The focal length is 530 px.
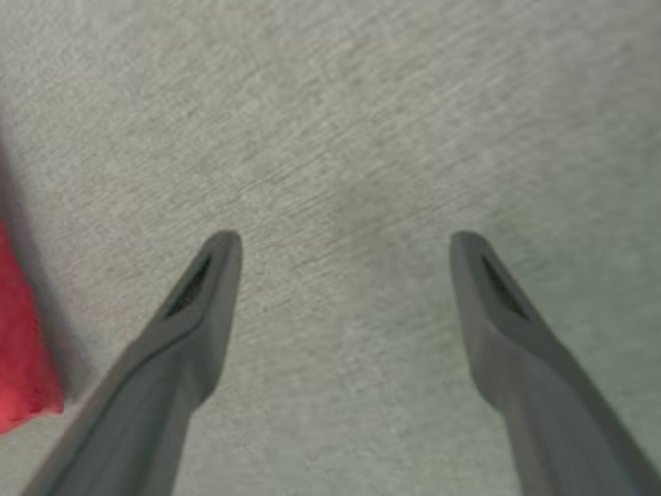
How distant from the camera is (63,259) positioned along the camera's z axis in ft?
0.61

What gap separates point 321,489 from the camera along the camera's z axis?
151mm

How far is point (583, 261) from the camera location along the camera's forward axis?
0.11 meters

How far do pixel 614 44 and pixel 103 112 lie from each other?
0.481 ft

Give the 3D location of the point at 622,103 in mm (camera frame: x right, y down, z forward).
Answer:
(59, -29, 103)

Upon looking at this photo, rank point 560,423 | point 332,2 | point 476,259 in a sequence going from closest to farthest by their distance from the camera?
point 560,423 < point 476,259 < point 332,2

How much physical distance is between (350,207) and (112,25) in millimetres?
100

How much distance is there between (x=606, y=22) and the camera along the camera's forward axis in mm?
102

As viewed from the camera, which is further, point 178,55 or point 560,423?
point 178,55

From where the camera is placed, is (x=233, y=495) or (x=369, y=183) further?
(x=233, y=495)

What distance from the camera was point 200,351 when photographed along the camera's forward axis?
0.275ft

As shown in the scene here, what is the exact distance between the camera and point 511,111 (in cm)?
11.3

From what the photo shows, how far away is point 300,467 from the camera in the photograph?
15.4 cm

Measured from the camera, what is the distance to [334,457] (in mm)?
148

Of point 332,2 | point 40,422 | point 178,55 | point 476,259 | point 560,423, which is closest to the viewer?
point 560,423

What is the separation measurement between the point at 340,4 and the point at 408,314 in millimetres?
79

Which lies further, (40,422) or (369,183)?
(40,422)

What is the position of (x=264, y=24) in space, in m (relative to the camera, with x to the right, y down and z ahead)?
(-0.018, -0.060, 0.138)

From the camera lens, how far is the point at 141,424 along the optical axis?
7.0 cm

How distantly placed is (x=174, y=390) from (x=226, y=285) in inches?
0.96

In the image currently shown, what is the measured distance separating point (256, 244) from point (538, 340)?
0.290 feet

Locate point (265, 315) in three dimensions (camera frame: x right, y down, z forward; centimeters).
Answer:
(-1.9, 1.9, 15.1)

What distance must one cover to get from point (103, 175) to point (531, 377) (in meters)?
0.15
